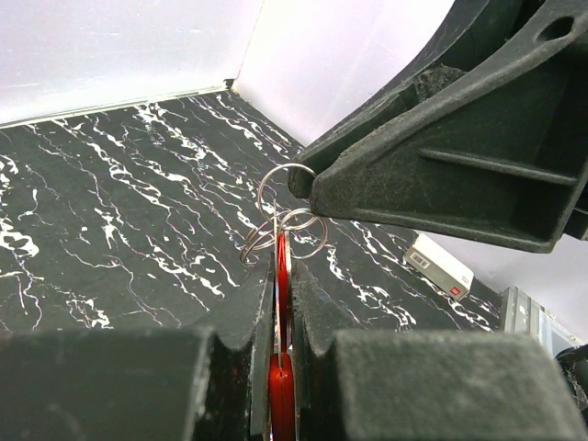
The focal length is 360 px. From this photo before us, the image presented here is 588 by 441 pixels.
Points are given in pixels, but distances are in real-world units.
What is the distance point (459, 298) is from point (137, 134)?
587 millimetres

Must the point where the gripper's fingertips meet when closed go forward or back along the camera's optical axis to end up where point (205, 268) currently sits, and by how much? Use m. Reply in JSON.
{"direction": "forward", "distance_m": 0.288}

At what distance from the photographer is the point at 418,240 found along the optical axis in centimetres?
62.8

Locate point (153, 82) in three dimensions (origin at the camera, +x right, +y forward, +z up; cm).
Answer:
(-24.5, 65.8, 25.9)

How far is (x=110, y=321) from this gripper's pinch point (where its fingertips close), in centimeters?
27.2

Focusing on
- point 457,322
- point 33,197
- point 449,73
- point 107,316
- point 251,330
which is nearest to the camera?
point 251,330

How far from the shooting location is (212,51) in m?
0.735

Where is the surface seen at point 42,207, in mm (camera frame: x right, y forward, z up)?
(-277, 404, 18)

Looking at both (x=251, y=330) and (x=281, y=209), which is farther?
(x=281, y=209)

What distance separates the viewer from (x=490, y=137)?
0.365ft

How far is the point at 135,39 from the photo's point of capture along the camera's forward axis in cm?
57.6

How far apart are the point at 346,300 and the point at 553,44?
0.431 meters

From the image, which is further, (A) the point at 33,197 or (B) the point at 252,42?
(B) the point at 252,42

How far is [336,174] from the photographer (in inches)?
4.10

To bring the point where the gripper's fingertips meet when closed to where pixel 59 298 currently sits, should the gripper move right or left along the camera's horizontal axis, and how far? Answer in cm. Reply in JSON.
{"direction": "left", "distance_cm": 21.7}

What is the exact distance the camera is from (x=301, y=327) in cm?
7.9

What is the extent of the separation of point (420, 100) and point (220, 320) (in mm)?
99

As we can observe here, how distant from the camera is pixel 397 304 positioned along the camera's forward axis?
21.04 inches

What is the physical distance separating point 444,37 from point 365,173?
0.230 feet

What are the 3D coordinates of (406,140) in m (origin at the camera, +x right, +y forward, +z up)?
(0.035, 0.105, 0.024)

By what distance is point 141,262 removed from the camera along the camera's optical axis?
407mm

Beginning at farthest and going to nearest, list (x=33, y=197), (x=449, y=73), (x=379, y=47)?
(x=379, y=47) > (x=33, y=197) > (x=449, y=73)

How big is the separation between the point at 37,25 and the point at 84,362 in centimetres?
57.9

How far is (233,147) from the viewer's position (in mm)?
650

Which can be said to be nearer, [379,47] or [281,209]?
[281,209]

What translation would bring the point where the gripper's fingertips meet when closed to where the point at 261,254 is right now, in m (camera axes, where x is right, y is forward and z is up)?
(-0.033, 0.338, -0.024)

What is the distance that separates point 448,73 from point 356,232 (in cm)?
50.4
